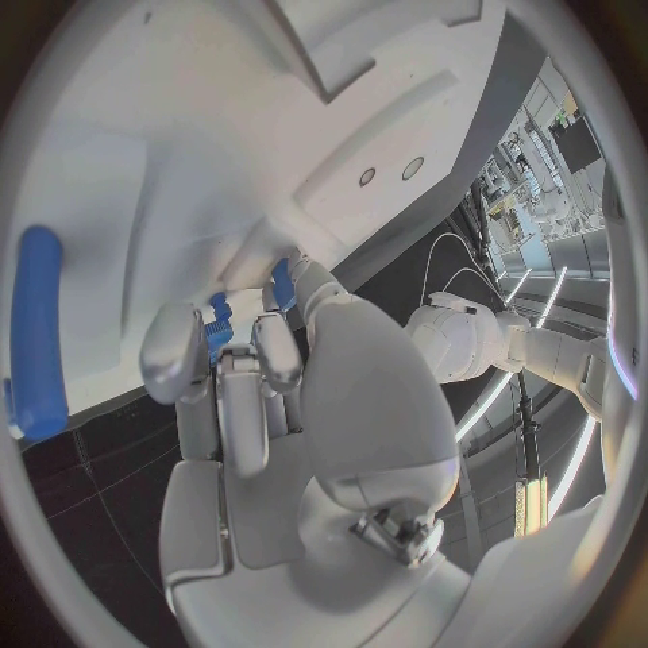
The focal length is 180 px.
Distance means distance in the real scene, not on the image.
Checking: how far is point (290, 180) from point (459, 388)? ~137.7 centimetres
Does point (409, 166) fall at a range of less than 5 centimetres from the camera? (Y/N) N
Please report the distance between the lens and point (459, 388). ~97.3 centimetres
For the log: distance between point (293, 236) and point (281, 293)? ~3.4 centimetres
I want to know how far point (336, 119) is from the camera. ~6.0 centimetres
how far away is point (281, 293) from the camera in this shot ~12.9 centimetres
How far from the camera would you say point (311, 138) is? ~6.5 centimetres
From point (336, 119), how far is point (409, 166)? ~8.0 centimetres
